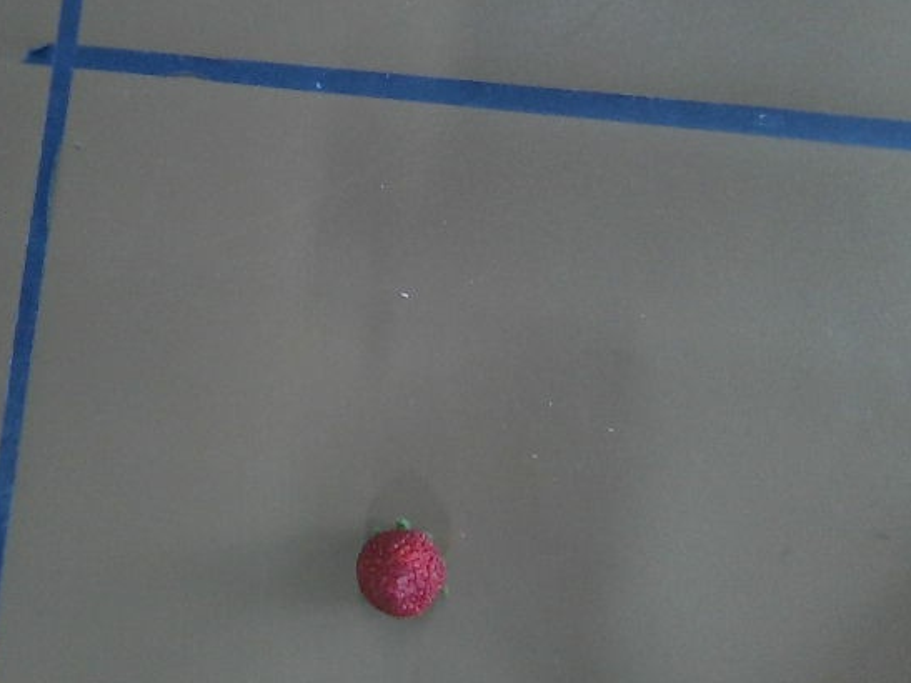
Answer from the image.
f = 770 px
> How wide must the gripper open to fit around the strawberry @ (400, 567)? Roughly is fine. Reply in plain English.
I'd put it at 31 mm.
